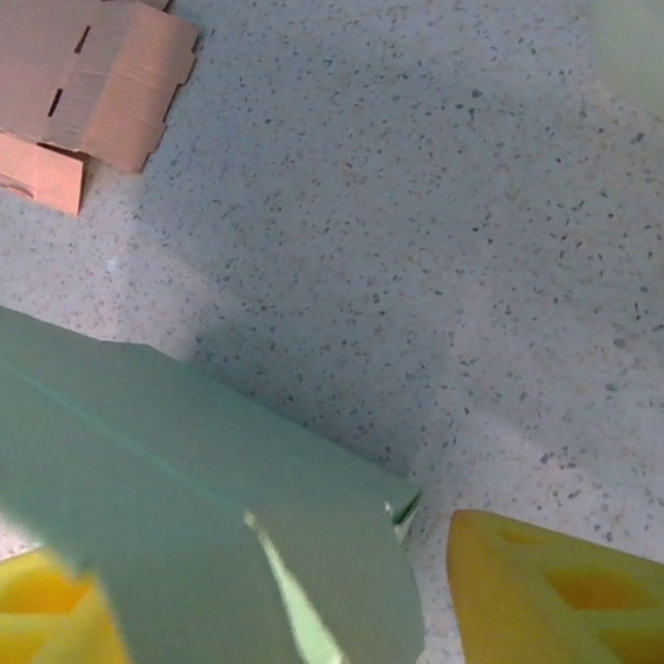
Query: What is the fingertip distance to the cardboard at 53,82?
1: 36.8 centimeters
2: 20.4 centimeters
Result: 1
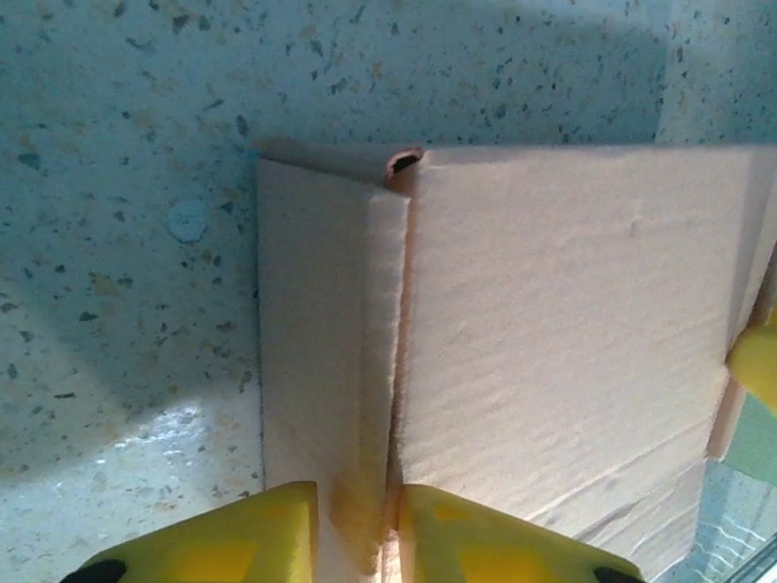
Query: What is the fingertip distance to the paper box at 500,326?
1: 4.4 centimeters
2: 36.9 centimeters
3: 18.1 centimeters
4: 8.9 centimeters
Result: 1
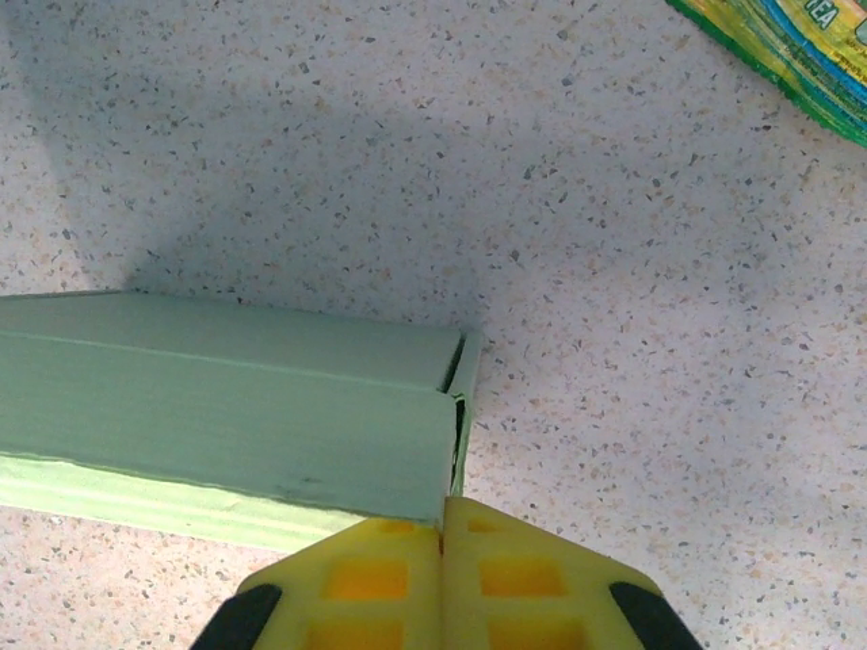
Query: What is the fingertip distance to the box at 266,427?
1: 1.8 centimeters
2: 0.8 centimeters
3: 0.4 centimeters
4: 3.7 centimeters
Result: 4
